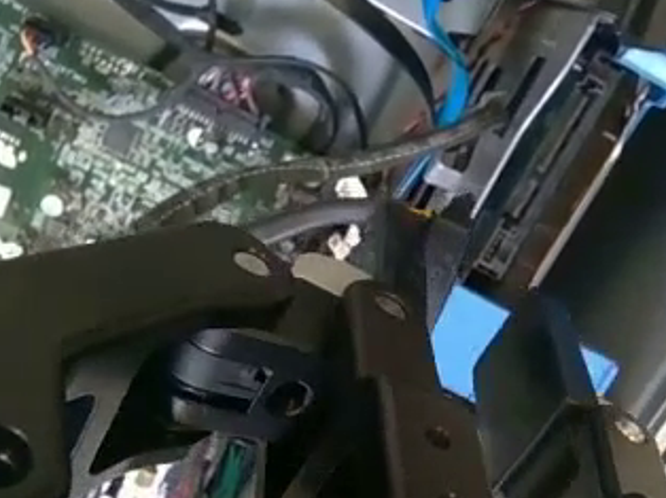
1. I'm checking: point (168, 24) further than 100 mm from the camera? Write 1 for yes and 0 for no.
1
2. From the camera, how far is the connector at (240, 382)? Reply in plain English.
110 mm, roughly.
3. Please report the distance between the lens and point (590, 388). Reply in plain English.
Approximately 134 mm.
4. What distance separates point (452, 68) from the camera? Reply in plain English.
Depth: 240 mm.
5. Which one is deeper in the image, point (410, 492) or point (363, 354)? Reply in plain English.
Probably point (363, 354).
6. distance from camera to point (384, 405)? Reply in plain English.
93 mm from the camera.
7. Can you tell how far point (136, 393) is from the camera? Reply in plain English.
It's about 106 mm away.
